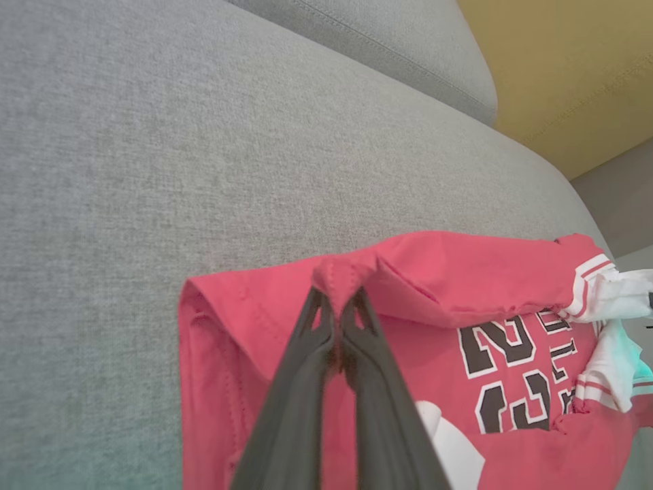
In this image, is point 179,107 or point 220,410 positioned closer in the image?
point 220,410

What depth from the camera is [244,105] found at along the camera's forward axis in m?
0.18

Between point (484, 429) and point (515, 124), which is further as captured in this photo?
point (515, 124)

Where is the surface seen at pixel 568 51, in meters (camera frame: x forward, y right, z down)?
(0.590, 0.441, -0.355)

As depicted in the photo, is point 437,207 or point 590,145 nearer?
point 437,207

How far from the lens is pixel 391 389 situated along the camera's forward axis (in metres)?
0.06

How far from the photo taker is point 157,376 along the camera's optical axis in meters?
0.11

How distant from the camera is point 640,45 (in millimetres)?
517

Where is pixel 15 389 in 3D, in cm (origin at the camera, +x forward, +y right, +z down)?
(8.7, -8.5, 3.9)

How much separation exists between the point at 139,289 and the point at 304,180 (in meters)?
0.10

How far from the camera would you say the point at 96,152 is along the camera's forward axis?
0.421 ft

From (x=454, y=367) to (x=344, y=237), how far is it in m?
0.09

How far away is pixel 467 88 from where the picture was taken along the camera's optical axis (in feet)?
1.87

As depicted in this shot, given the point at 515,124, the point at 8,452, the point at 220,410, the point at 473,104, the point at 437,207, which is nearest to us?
the point at 8,452

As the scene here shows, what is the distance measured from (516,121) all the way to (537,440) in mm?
656

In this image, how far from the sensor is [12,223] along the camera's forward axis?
104 millimetres

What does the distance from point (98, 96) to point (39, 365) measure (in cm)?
10.8

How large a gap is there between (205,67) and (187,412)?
0.17 m

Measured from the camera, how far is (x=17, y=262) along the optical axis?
3.93 inches

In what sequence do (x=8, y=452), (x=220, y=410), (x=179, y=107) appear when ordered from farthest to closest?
(x=179, y=107) > (x=220, y=410) > (x=8, y=452)

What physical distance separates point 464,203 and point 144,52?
231 mm

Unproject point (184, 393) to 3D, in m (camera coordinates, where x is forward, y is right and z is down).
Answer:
(0.107, -0.046, 0.049)

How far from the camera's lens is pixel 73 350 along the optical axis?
0.320 feet
